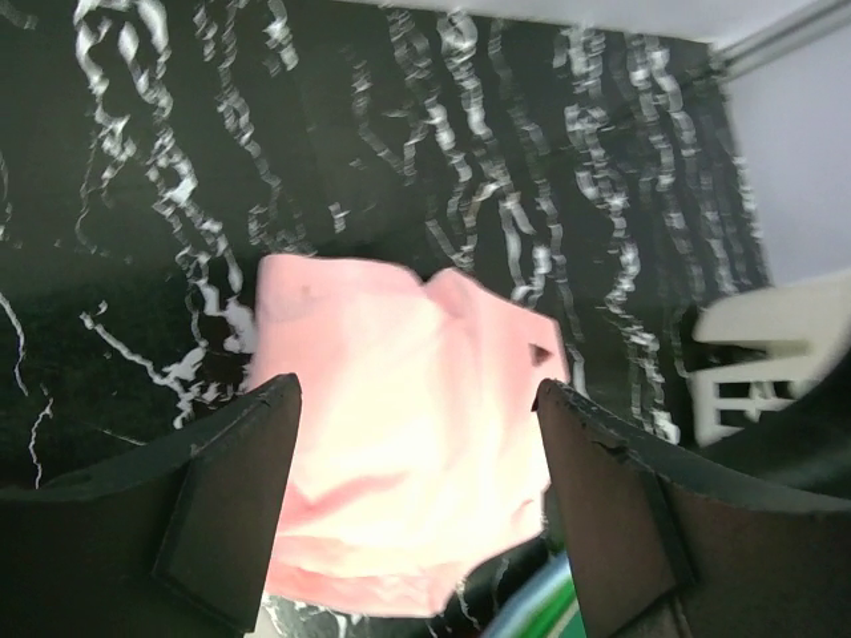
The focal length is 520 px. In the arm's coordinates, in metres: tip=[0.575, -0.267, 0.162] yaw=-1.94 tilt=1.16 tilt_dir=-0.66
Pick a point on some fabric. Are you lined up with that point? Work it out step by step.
Fabric: at (420, 477)
Spot straight below the gripper: (312, 402)
Offset right in the image ≈ 0.067 m
Offset up in the image ≈ -0.035 m
Image right, in the arm's axes = (cos(yaw), sin(yaw)) = (cos(-1.94), sin(-1.94)) = (-0.361, -0.933)
Image up, in the arm's axes = (-sin(yaw), cos(yaw)) = (0.933, -0.361)
Move = offset right × image right + offset up × image up = 0.067 × (-0.361, -0.933) + (-0.035) × (0.933, -0.361) = (-0.057, -0.050) m
Goal = tip + move = (0.575, -0.267) + (-0.057, -0.050) = (0.518, -0.317) m
Distance to move = √((-0.057)² + (-0.050)²) = 0.076 m
Lined up (within 0.02 m)? 0.076 ≥ 0.02, so no
